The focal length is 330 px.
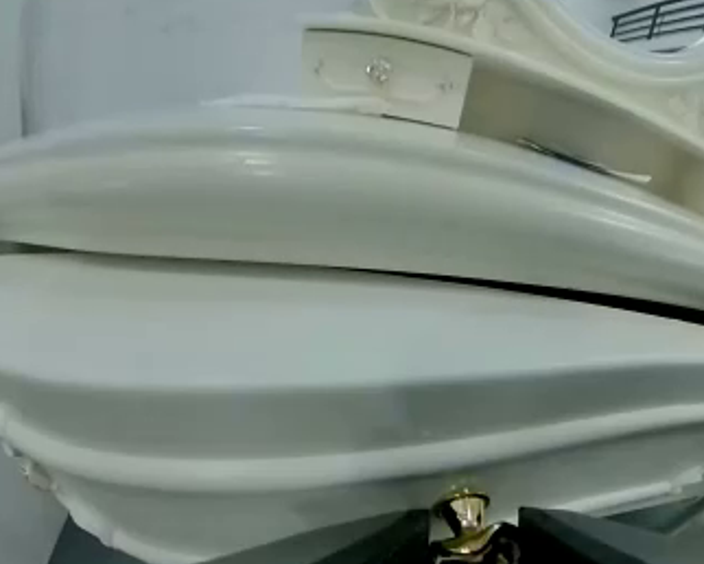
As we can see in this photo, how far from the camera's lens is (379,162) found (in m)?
0.077

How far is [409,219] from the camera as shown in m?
0.092

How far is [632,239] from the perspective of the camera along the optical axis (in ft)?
0.279

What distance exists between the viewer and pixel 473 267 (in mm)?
89

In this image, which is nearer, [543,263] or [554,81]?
[543,263]

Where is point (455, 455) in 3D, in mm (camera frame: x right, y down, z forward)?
(25, 46, 76)

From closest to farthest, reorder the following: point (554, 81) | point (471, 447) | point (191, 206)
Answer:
point (471, 447)
point (191, 206)
point (554, 81)

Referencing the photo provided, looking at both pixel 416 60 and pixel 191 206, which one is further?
pixel 416 60

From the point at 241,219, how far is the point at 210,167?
17mm

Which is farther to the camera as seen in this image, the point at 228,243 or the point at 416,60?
the point at 416,60

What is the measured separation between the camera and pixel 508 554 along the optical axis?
0.067 meters

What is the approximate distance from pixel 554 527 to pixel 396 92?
370 millimetres

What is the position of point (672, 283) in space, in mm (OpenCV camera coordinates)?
(108, -5, 80)

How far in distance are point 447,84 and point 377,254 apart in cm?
31.2

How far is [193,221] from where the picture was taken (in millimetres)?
96

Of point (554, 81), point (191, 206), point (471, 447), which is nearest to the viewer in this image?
point (471, 447)

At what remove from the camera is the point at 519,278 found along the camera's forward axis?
3.47 inches

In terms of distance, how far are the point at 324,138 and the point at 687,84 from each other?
1.976 feet

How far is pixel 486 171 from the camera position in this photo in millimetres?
77

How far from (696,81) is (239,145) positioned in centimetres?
63.1

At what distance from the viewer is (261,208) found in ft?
0.310

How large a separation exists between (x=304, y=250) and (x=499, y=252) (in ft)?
0.176

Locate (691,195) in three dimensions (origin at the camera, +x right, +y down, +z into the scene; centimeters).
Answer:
(48.4, -16.6, 33.0)
